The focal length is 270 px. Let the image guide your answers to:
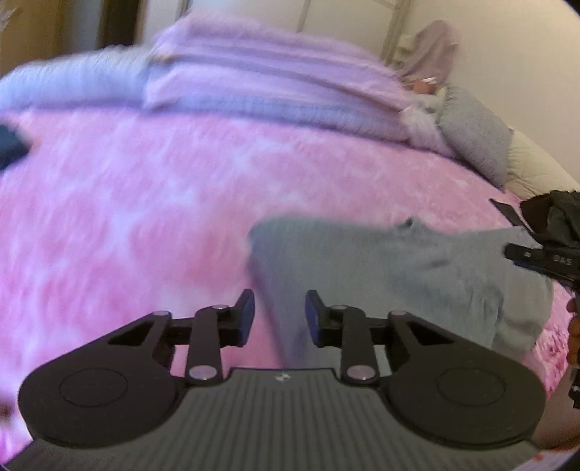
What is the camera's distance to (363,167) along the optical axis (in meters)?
0.585

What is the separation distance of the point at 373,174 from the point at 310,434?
1.921 feet

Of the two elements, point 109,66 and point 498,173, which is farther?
point 498,173

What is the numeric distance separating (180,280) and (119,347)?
0.591 ft

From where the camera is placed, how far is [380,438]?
0.131 ft

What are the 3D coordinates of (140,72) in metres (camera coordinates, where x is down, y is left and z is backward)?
(-0.393, 0.358, -0.505)

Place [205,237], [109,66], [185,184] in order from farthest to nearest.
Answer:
1. [109,66]
2. [185,184]
3. [205,237]

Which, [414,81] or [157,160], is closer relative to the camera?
[157,160]

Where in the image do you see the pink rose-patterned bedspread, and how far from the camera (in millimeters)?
(145, 217), 294 millimeters

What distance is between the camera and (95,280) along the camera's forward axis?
0.673ft

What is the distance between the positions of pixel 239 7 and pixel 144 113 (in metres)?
1.572

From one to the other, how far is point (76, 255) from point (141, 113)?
467 millimetres

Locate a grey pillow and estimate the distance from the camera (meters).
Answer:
(475, 141), 0.854 meters

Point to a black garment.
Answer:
(555,214)

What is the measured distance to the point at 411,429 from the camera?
0.041m

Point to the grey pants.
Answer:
(399, 275)

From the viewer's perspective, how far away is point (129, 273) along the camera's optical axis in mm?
225

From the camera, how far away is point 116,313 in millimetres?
188

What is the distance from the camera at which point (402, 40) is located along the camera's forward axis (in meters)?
1.821

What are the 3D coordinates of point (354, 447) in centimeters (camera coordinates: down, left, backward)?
(4.1, -1.3, -3.9)

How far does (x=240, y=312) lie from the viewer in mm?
105

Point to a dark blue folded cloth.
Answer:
[9,149]
